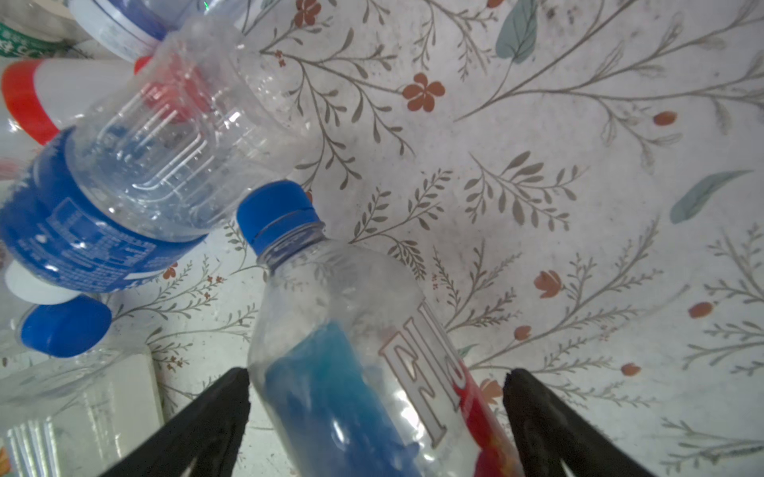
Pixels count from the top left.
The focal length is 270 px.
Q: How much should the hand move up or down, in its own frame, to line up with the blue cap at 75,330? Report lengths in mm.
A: The gripper should go 26 millimetres down.
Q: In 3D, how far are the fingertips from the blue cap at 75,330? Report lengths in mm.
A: My estimate: 178 millimetres.
